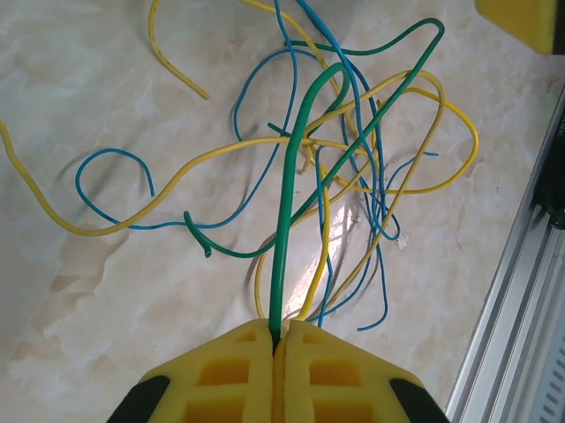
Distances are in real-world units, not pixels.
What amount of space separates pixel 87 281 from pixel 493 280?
12.31 inches

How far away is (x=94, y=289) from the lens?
0.187m

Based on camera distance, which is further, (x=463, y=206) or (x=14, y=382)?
(x=463, y=206)

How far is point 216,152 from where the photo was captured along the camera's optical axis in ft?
0.687

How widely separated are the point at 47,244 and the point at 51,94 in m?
0.082

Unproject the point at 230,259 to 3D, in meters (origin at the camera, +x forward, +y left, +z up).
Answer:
(0.216, 0.028, -0.028)

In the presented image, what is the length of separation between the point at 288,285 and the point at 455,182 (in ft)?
0.570

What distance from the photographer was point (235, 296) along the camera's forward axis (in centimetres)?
21.5

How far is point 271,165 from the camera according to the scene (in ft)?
0.763

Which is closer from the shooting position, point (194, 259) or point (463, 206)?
point (194, 259)

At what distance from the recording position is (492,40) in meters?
0.329

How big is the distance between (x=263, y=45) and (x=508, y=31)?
0.147 m

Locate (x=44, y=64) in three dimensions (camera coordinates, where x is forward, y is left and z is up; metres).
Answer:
(0.188, 0.127, 0.082)

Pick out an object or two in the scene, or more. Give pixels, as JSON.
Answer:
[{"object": "green cable", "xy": [287, 221]}]

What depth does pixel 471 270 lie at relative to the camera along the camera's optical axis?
29.0 centimetres

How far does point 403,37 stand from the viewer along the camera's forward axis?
288 mm

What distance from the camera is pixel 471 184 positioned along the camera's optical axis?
11.82 inches

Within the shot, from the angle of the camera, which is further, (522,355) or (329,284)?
(522,355)
